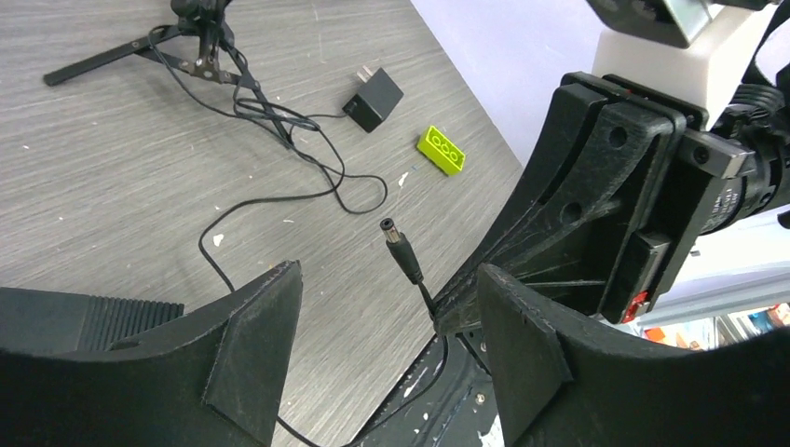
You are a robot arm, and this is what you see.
To grasp the small black tripod at pixel (215, 41), the jaws have to slide left.
Compared with the fingertips, the black power adapter at pixel (374, 101) sits off to the side by 2.1 cm left.
The approach depth from the fingertips to the black power adapter at pixel (374, 101) is about 31.8 cm.
